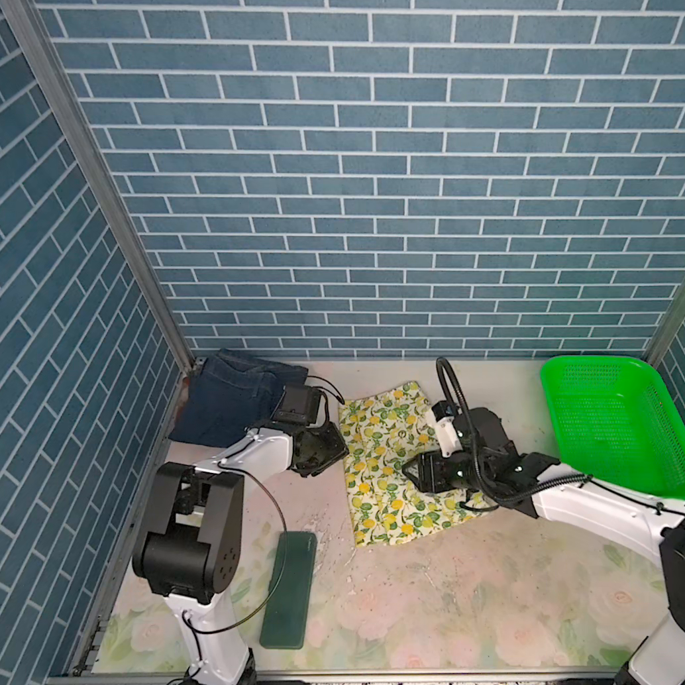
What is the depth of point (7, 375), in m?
0.70
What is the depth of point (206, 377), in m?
1.08
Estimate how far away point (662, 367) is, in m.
1.25
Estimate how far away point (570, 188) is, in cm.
93.8
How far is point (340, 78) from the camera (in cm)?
79.4
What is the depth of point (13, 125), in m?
0.73
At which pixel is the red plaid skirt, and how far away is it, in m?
(187, 381), 1.120 m
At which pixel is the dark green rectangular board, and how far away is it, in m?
(285, 623), 0.816 m
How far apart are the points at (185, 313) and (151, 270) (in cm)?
13.4
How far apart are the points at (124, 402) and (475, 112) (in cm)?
86.9
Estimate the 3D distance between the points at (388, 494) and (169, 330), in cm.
67.1
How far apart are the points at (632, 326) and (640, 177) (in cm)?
38.7
